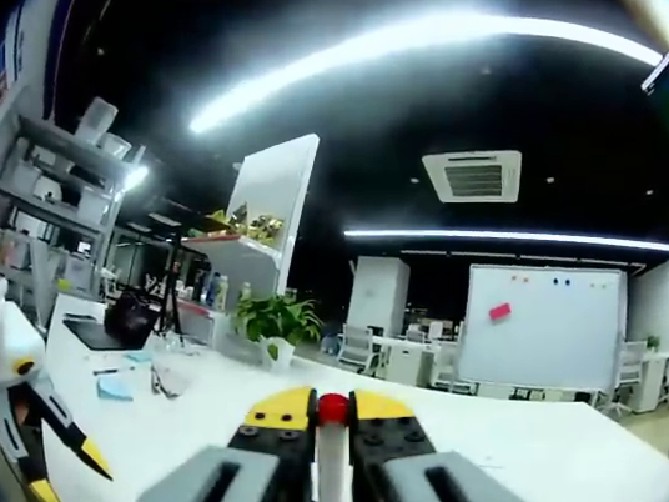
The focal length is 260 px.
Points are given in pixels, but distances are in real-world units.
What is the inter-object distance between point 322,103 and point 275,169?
94.2cm

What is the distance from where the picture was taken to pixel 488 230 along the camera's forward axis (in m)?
3.543

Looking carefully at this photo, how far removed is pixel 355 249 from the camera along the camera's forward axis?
227.16 inches

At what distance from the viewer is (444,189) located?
8.651 feet

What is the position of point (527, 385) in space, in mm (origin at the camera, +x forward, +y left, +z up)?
(867, -914, -620)

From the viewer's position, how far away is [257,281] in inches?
56.47

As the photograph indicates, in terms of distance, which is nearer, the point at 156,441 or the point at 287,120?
the point at 156,441

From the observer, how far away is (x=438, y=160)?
7.227 ft

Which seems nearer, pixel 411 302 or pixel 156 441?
pixel 156 441

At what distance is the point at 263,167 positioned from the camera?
1.751 meters

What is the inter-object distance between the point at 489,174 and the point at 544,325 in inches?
67.97

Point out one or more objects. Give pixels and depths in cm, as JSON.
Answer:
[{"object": "red-capped white marker", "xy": [331, 475], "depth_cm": 9.8}]

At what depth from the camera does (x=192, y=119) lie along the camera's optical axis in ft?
8.054

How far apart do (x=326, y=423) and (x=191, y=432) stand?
0.428 meters

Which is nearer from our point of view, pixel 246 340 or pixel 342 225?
pixel 246 340

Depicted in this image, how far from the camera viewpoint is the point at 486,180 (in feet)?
7.425

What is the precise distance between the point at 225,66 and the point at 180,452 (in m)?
2.564

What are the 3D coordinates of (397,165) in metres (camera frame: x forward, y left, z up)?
(2.762, -0.698, 0.957)
